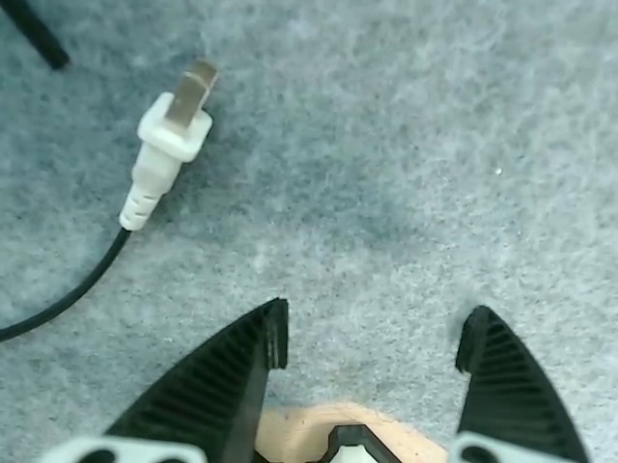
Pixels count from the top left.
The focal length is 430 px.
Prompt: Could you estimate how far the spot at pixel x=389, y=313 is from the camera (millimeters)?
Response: 149

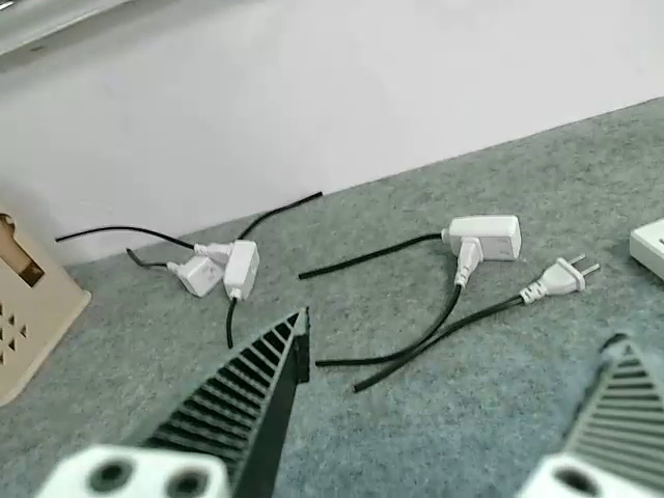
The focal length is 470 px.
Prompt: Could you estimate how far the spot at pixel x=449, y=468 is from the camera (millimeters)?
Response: 245

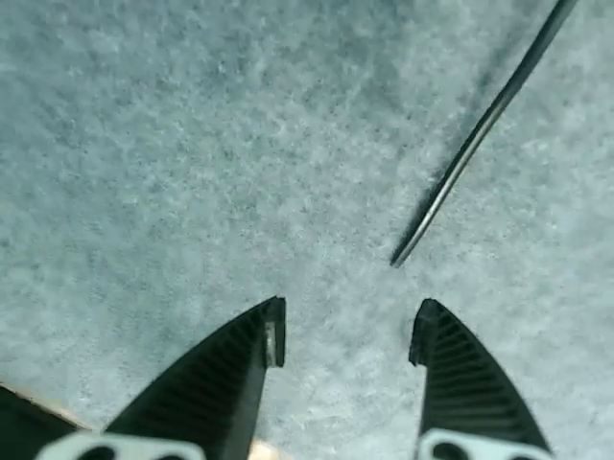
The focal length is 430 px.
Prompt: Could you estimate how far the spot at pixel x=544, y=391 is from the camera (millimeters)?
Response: 218

